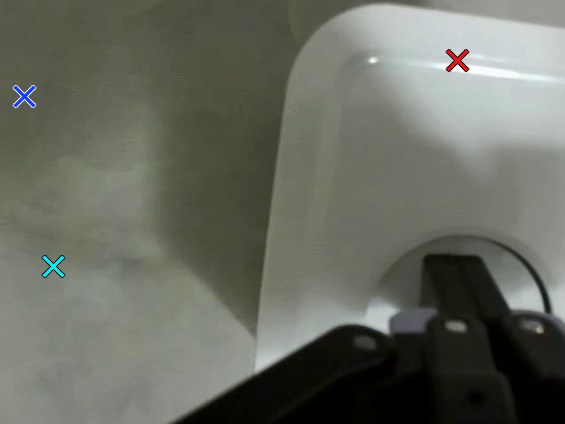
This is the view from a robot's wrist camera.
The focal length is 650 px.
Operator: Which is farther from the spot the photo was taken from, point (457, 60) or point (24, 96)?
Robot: It's point (24, 96).
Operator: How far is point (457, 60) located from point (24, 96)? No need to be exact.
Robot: They're about 240 mm apart.
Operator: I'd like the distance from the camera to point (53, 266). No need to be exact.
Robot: Somewhere near 337 mm.
